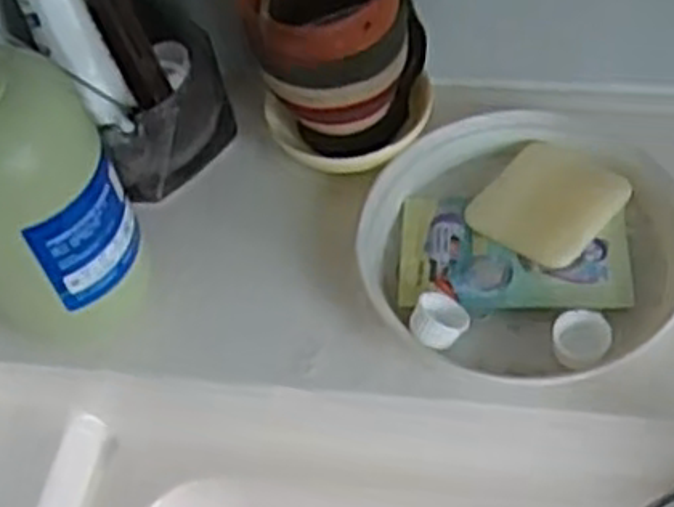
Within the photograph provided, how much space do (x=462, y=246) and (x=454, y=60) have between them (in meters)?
0.108

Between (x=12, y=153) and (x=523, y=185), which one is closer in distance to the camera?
(x=12, y=153)

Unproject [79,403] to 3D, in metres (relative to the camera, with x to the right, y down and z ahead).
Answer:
(-0.127, 0.075, 0.521)

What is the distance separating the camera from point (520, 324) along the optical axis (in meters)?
0.470

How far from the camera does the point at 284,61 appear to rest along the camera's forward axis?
1.568 ft

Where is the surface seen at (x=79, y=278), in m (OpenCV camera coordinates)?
(-0.110, 0.011, 0.453)

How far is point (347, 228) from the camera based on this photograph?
0.495m

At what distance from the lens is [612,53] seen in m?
0.550

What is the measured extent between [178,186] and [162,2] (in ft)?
0.317

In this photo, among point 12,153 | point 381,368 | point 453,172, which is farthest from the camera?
point 453,172

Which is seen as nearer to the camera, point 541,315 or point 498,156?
point 541,315

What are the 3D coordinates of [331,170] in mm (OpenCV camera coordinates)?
(-3, -41, 515)

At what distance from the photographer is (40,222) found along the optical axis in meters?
0.424

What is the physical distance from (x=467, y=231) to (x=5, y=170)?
0.695 ft

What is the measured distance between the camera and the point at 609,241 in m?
0.490

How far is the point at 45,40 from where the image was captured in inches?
20.30

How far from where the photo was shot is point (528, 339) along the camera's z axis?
1.534 feet

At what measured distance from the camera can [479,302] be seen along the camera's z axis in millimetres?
475

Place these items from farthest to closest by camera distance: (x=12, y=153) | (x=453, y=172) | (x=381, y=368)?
(x=453, y=172) → (x=381, y=368) → (x=12, y=153)

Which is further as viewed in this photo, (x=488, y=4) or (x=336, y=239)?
(x=488, y=4)

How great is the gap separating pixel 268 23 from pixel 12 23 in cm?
14.2

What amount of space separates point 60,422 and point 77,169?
0.149 meters

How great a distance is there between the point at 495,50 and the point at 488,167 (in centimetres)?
7.1
